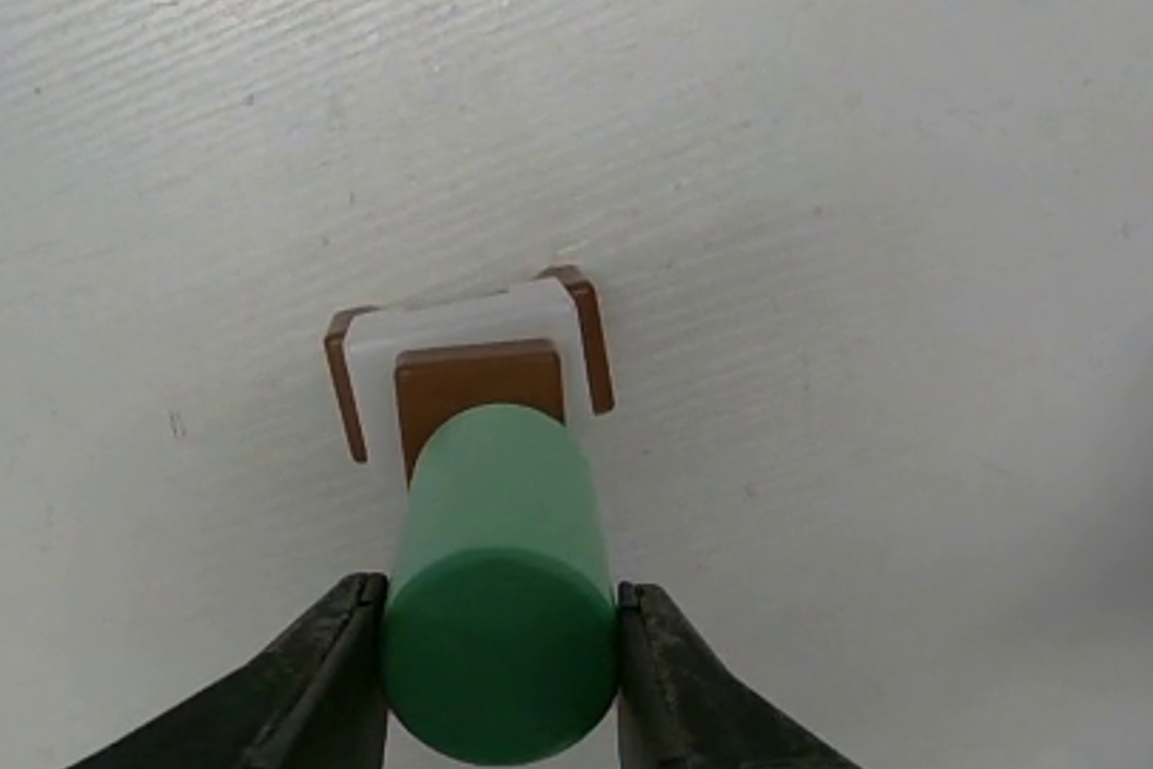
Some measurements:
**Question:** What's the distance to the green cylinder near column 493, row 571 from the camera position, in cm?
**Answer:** 13.1 centimeters

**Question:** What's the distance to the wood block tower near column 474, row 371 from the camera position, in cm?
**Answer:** 20.0 centimeters

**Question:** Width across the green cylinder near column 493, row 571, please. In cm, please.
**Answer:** 2.6 centimeters

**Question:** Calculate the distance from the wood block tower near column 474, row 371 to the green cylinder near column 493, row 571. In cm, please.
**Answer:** 7.5 centimeters

